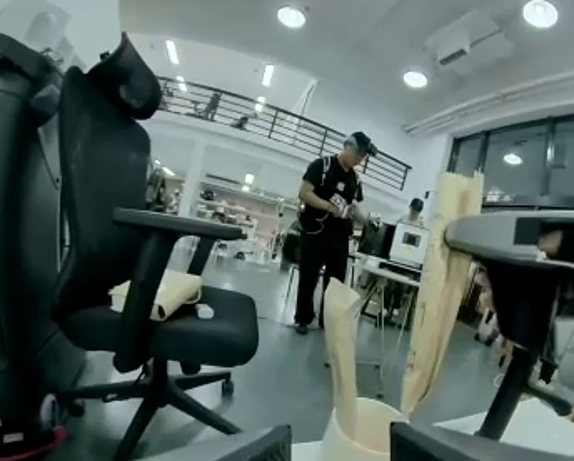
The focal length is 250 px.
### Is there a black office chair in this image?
yep

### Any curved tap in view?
nope

